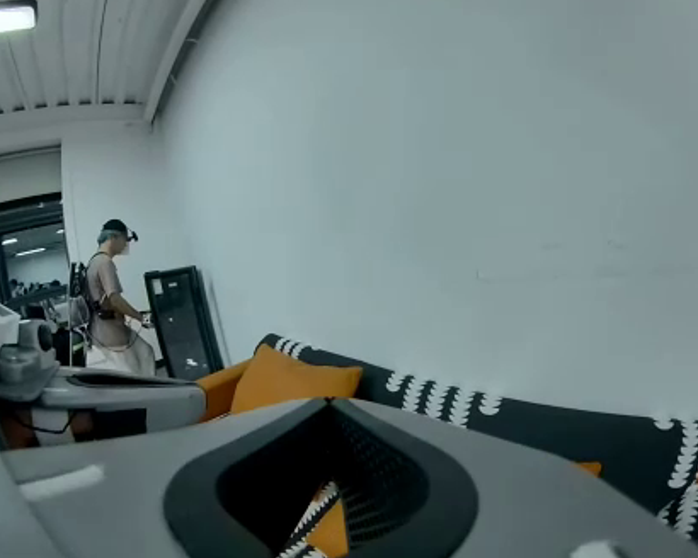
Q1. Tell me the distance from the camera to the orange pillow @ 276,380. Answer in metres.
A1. 0.84 m

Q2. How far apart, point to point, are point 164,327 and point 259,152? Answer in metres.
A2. 1.50 m

